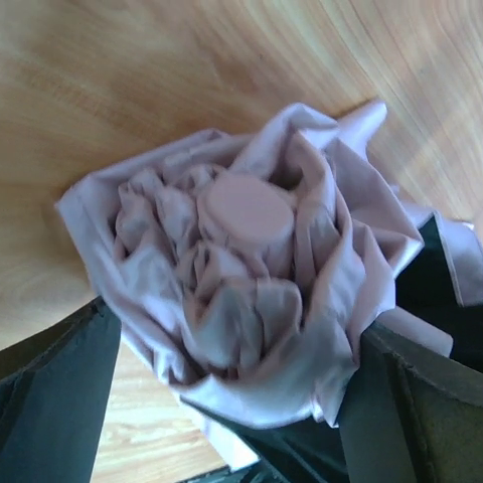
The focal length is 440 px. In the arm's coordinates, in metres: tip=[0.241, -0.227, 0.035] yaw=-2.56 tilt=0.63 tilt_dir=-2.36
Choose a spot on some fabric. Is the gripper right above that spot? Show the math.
Fabric: pixel (247, 236)
Where the gripper would land: (178, 250)
Error right in the image ≈ -0.008 m, after correcting for the viewing angle (in raw pixels, the point is right of the landing spot)
Error up in the image ≈ 0.048 m
Image right, in the arm's axes = (cos(yaw), sin(yaw)) = (cos(-2.56), sin(-2.56)) = (-0.836, -0.549)
Image up, in the arm's axes = (-sin(yaw), cos(yaw)) = (0.549, -0.836)
Move = error right * image right + error up * image up = -0.008 * (-0.836, -0.549) + 0.048 * (0.549, -0.836) = (0.033, -0.036) m
Goal = tip + move = (0.241, -0.227) + (0.033, -0.036) = (0.274, -0.263) m
Distance to move = sqrt(0.033^2 + (-0.036)^2) = 0.049 m
Lined up (within 0.02 m)? 0.049 >= 0.02, so no
